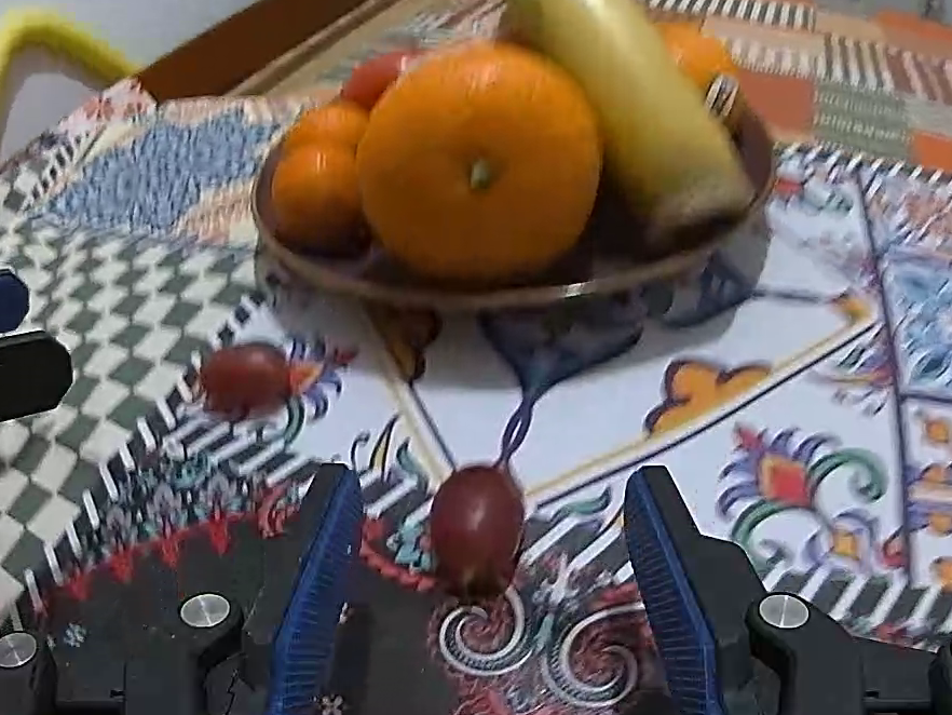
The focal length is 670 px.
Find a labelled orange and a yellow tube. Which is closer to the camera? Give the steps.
Labelled orange: pixel (480, 159), depth: about 15.8 cm
Yellow tube: pixel (12, 31), depth: about 97.6 cm
Depths: 15.8 < 97.6
Closer to the camera: labelled orange
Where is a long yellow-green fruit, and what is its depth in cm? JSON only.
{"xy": [671, 159], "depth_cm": 17.1}
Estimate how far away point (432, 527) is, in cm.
13.9
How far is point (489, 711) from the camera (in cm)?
11.6
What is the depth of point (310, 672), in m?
0.076
